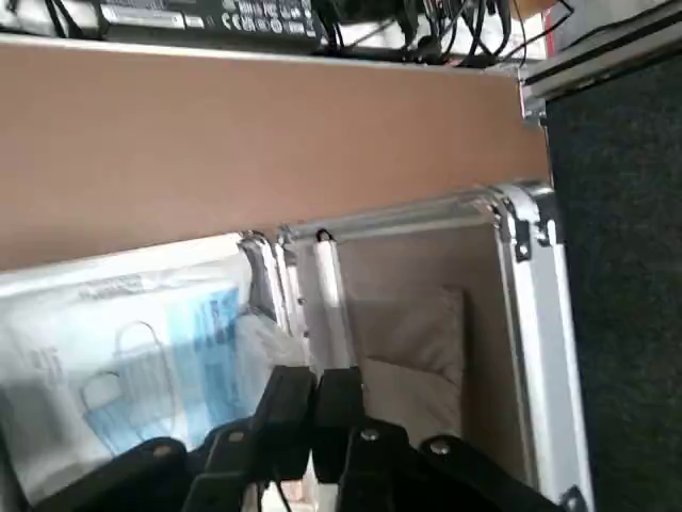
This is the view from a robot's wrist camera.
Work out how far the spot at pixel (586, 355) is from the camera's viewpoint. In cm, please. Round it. I'd say 63 cm.
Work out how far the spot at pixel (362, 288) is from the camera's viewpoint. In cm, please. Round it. I'd say 25 cm.
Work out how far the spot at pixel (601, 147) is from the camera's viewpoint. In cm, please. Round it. I'd say 58 cm.
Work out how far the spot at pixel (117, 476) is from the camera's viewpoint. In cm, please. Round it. I'd say 9 cm.
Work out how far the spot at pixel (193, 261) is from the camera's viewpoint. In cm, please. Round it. I'd say 25 cm.
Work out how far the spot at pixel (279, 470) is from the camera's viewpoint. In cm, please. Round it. I'd say 11 cm.
